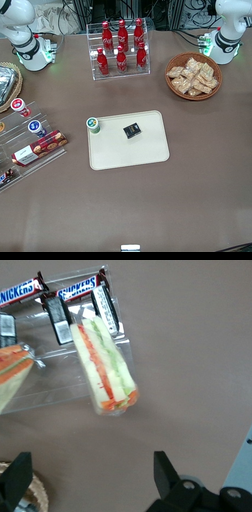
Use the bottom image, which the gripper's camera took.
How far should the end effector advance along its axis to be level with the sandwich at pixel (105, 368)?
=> ~104 mm
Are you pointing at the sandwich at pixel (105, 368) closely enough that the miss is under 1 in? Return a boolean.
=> false
